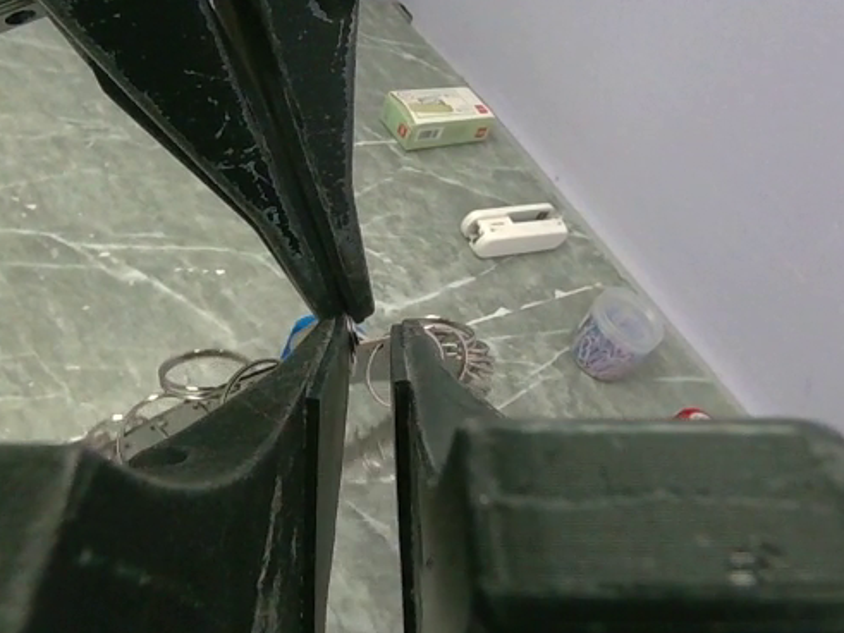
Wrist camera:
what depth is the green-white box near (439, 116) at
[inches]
Somewhere near 27.2 inches.

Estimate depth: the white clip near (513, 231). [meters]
Depth: 0.617 meters.

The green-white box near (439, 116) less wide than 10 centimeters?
yes

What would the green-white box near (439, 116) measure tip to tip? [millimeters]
close to 118 millimeters

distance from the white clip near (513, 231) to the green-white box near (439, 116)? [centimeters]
Close to 15.3 centimeters.

